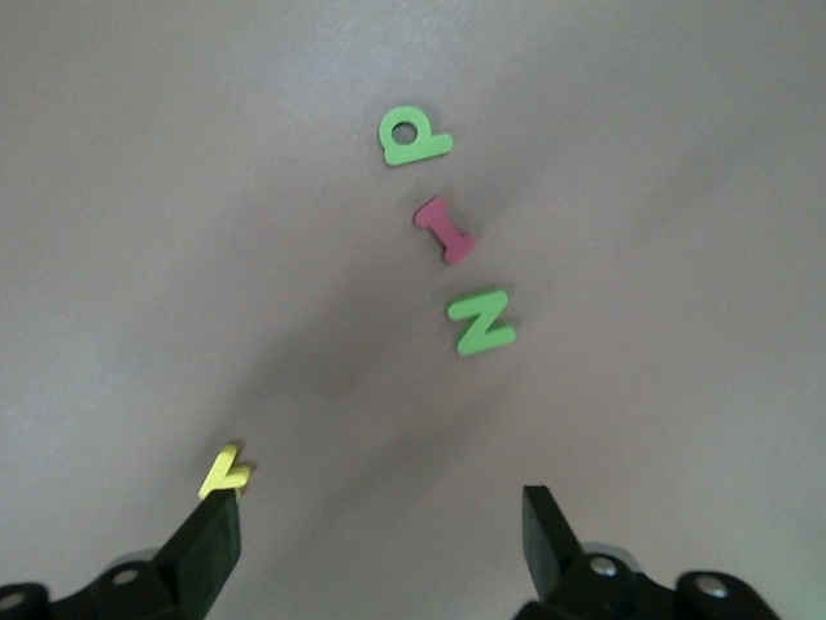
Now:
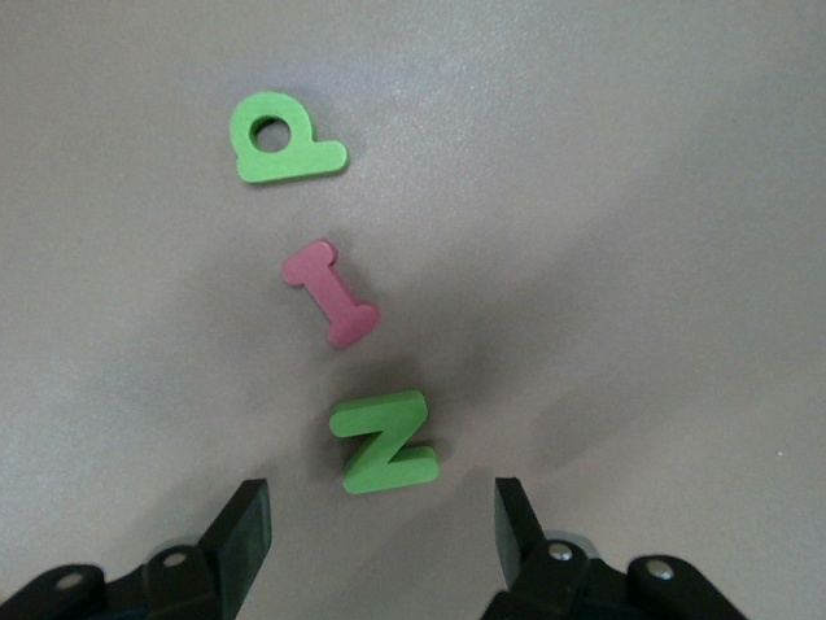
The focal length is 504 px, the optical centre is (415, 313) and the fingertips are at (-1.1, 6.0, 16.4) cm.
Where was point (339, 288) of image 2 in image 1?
[449, 226]
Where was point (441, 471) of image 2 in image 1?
[517, 336]
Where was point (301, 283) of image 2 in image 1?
[426, 225]
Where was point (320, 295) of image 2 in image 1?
[438, 231]
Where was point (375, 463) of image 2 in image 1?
[476, 334]
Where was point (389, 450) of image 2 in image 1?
[484, 325]
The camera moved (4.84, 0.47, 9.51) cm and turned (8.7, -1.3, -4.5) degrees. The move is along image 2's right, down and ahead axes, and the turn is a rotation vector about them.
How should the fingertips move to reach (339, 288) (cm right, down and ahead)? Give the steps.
Match in image 1: (449, 226)
Lens distortion: small
Corrected for the turn = (449, 226) rotated by (-8.7, 1.3, 4.5) degrees = (464, 307)
Disparity in x = 464 - 339 = 125 px
Pixels from centre = 464 - 415 = 49 px
Depth = (focal length × move right - pixels from centre × move ahead) / disparity = (504 × 4.84 - 49 × 9.51) / 125 = (2439.36 - 465.99) / 125 = 1973.37 / 125 = 15.8 cm
Right of the camera = (x - centre x) × depth / focal length = (339 - 415) × 15.8 / 504 = -2.4 cm
Down from the camera = (y - centre y) × depth / focal length = (288 - 313) × 15.8 / 504 = -0.8 cm
Offset = (right, down, depth) - fingertips = (-2.4, -0.8, 15.8) - (-1.1, 6.0, 16.4) = (-1.3, -6.8, -0.6) cm
Would closing now pinch that exact spot? no
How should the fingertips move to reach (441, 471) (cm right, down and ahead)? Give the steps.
Match in image 1: (517, 336)
Lens distortion: small
Corrected for the turn = (517, 336) rotated by (-8.7, 1.3, 4.5) degrees = (526, 423)
Disparity in x = 526 - 441 = 85 px
Pixels from centre = 526 - 415 = 111 px
Depth = (focal length × move right - pixels from centre × move ahead) / disparity = (504 × 4.84 - 111 × 9.51) / 85 = (2439.36 - 1055.61) / 85 = 1383.75 / 85 = 16.3 cm
Right of the camera = (x - centre x) × depth / focal length = (441 - 415) × 16.3 / 504 = 0.8 cm
Down from the camera = (y - centre y) × depth / focal length = (471 - 313) × 16.3 / 504 = 5.1 cm
Offset = (right, down, depth) - fingertips = (0.8, 5.1, 16.3) - (-1.1, 6.0, 16.4) = (1.9, -0.9, -0.1) cm
Would closing now pinch that exact spot? yes
